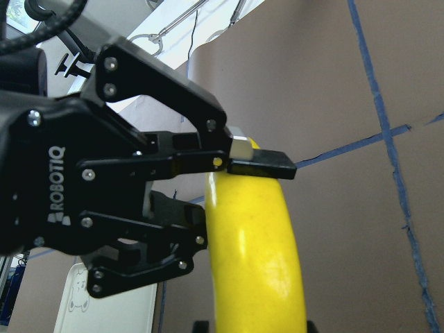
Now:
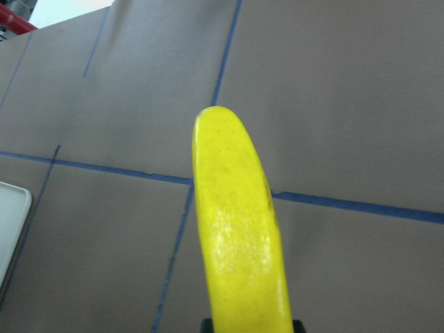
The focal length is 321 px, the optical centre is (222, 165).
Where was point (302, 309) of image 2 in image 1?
out of view
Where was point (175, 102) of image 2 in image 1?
[312, 81]
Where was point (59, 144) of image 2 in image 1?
[175, 190]
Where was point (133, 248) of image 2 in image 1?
[336, 241]
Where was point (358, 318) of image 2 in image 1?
out of view
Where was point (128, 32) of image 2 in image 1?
[219, 64]
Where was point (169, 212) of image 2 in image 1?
[371, 179]
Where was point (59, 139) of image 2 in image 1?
[173, 185]
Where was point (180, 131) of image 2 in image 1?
[334, 101]
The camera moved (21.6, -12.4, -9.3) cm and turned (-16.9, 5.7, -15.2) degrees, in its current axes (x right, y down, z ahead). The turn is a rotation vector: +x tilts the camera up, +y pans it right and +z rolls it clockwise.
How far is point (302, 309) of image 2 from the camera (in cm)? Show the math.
Same point in image 1: out of view, so can't triangulate
Depth by eye ≈ 33.4 cm
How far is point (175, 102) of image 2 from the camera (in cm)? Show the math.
Same point in image 1: (312, 81)
Lens distortion: small
With the camera's turn undone = (312, 81) rotated by (16.9, -5.7, 15.2) degrees = (321, 0)
Disparity in x = 321 - 175 = 146 px
Pixels from centre = 321 - 222 = 99 px
Depth = (focal length · move right - pixels from centre · move ahead) / disparity = (321 · 21.6 - 99 · (-9.3)) / 146 = (6933.6 - (-920.7)) / 146 = 7854.3 / 146 = 53.8 cm
